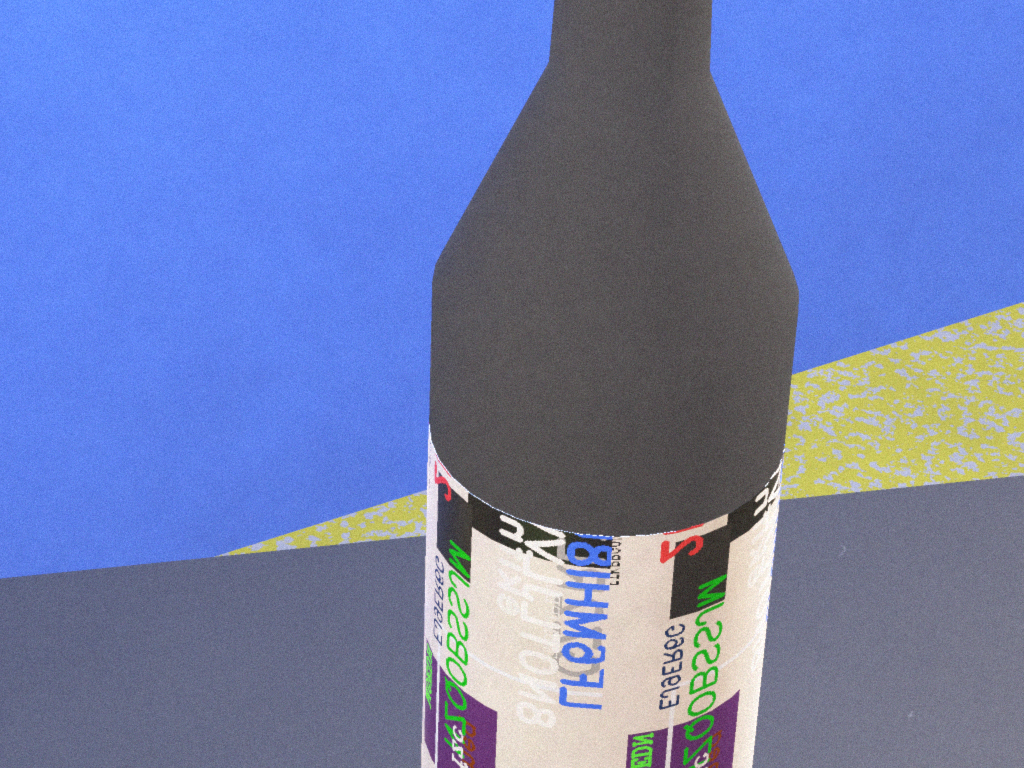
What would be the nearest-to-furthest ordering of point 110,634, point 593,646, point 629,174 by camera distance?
1. point 629,174
2. point 593,646
3. point 110,634

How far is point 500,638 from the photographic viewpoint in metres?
0.66

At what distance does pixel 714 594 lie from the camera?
25.84 inches

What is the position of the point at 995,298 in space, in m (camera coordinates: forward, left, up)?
(1.416, -0.219, 0.039)

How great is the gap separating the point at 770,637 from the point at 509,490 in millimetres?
225

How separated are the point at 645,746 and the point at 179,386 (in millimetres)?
556

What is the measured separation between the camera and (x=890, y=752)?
811 mm

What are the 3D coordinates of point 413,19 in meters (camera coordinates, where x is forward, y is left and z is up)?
(1.165, 0.037, 0.136)

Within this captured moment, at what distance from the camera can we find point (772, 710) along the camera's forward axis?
823mm

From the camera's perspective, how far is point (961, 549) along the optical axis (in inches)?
34.74

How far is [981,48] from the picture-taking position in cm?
132.6

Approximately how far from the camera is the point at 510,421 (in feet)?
2.06

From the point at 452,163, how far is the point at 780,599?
0.39 metres

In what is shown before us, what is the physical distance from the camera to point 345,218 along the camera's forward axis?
1.20 meters

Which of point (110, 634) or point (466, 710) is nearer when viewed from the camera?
point (466, 710)

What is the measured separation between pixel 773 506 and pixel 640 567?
0.04m

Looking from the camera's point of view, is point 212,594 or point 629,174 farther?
point 212,594

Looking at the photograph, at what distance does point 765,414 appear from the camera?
2.100 ft

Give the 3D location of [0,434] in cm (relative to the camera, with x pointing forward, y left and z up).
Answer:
(116.9, 19.1, -1.9)

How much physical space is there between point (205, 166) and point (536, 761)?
0.52 m

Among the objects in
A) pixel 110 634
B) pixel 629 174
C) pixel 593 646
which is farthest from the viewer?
pixel 110 634

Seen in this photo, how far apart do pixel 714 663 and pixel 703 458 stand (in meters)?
0.06
